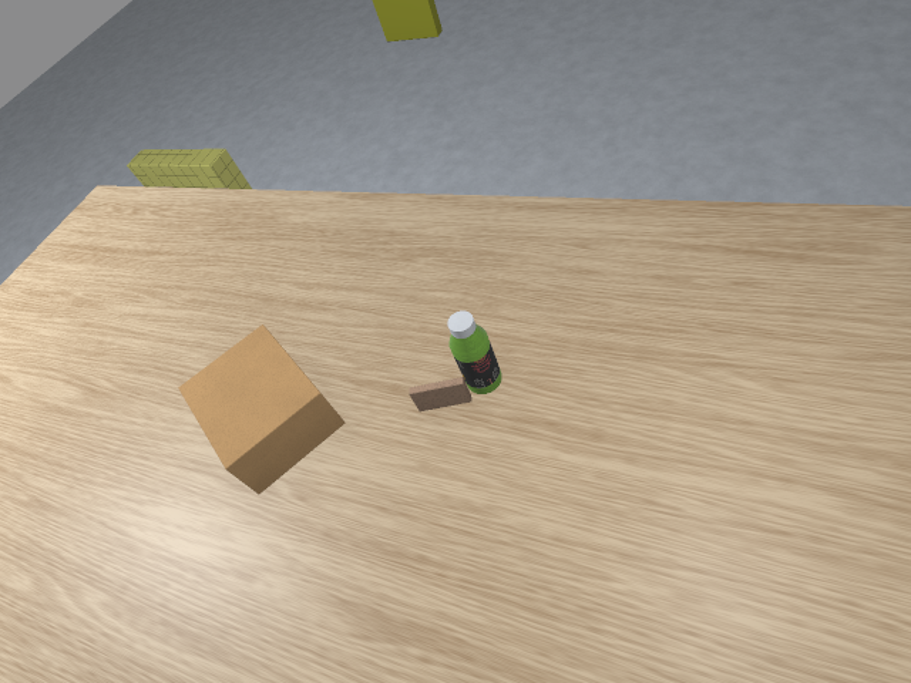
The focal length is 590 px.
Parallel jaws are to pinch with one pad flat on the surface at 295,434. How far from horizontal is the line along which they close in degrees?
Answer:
roughly 0 degrees
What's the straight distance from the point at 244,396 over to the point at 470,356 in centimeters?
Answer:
roughly 29.6 centimetres
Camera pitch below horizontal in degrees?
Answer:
roughly 50 degrees
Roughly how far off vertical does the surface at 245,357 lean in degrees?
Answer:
roughly 90 degrees
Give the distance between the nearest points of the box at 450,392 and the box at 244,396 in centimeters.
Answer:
roughly 10.1 centimetres
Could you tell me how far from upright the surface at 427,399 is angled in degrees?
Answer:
roughly 0 degrees
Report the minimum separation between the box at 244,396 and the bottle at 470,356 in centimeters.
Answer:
roughly 16.7 centimetres
